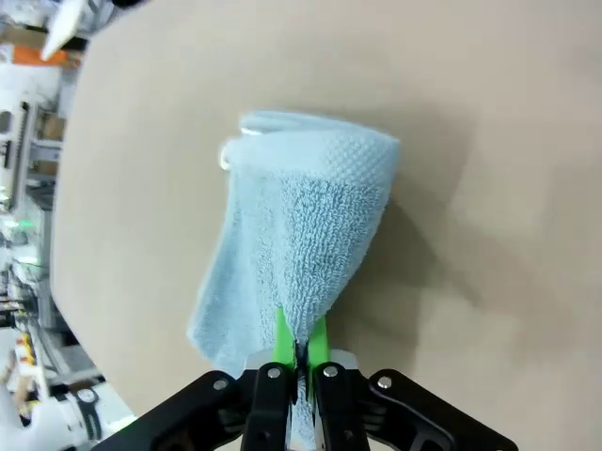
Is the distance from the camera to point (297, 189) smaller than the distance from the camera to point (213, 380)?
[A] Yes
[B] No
B
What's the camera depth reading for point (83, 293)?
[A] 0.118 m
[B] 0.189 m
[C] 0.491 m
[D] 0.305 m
C
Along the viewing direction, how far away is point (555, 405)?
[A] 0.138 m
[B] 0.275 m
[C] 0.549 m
A
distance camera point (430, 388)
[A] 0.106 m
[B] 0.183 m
B
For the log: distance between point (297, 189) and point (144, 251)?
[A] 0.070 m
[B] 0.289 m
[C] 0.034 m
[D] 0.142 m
B
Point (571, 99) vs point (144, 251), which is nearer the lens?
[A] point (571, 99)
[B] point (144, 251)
A
